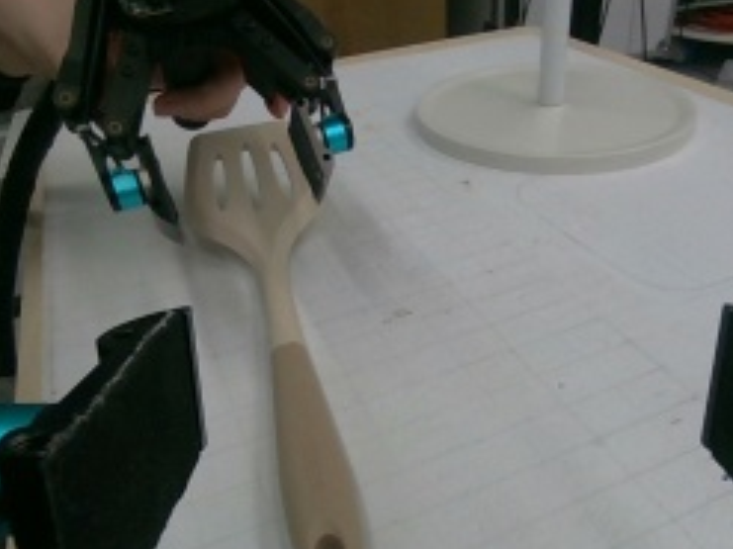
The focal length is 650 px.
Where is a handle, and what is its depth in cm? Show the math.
Pixel: (319, 479)
Endpoints: (279, 478), (350, 467)
Size in pixels = sqrt((350 - 279)**2 + (478 - 467)**2) = 72 px
Actual size ~ 2.4 cm
Distance from the camera = focal length * actual size / size in pixels = 650 * 2.4 / 72 = 21.7 cm
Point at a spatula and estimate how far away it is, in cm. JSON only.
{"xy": [253, 206], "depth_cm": 36.5}
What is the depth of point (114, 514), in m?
0.071
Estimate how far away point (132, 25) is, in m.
0.265
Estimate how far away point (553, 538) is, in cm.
20.6
